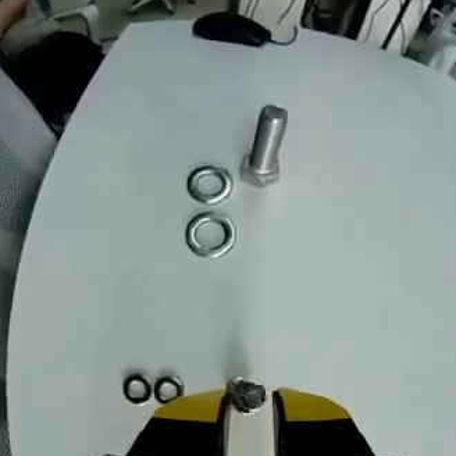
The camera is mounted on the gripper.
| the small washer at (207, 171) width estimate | 1.4 inches. |
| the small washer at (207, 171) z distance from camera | 9.0 inches. |
